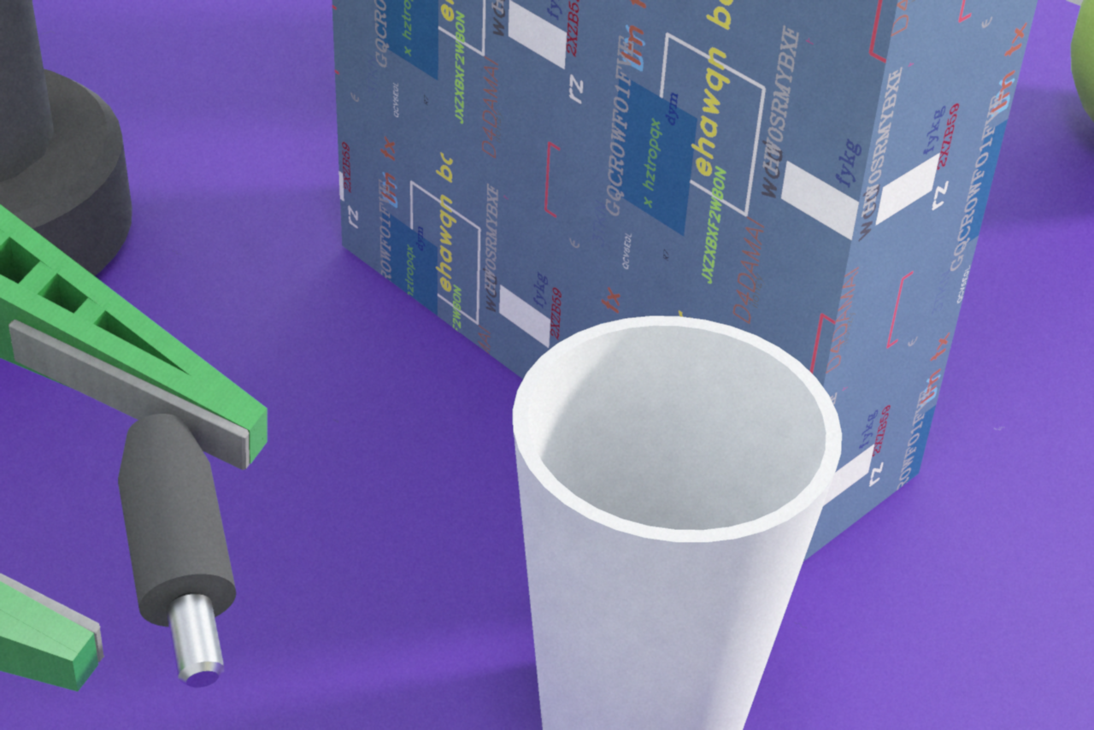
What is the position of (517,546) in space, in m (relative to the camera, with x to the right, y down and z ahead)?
(-0.008, 0.047, 0.463)

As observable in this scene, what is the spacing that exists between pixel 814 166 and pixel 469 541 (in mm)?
140

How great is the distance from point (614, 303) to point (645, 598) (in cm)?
13.0

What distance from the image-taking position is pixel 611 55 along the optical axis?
420mm

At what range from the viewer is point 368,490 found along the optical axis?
1.562 ft

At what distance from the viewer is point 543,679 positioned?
0.397 m

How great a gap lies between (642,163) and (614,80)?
0.069 feet

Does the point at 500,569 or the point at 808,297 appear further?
the point at 500,569

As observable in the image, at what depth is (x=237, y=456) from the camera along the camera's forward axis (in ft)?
0.774

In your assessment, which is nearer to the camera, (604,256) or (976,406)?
(604,256)

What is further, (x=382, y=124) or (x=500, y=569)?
(x=382, y=124)

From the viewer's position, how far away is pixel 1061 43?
2.176ft

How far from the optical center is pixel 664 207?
0.430 metres

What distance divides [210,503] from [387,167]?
0.976 ft

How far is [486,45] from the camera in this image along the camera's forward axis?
0.454 metres

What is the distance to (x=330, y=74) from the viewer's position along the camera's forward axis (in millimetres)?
626

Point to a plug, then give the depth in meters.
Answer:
[176,542], 0.219 meters

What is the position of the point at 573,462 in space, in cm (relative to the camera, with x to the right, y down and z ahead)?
(0.6, 2.1, 39.1)
